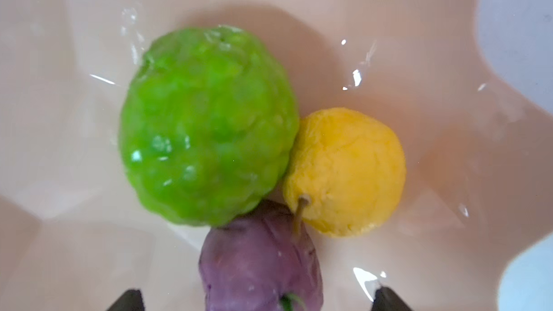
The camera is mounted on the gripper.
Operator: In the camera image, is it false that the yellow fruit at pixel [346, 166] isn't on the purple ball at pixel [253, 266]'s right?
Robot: yes
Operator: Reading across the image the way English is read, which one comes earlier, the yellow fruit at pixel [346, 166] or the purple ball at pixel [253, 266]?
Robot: the purple ball
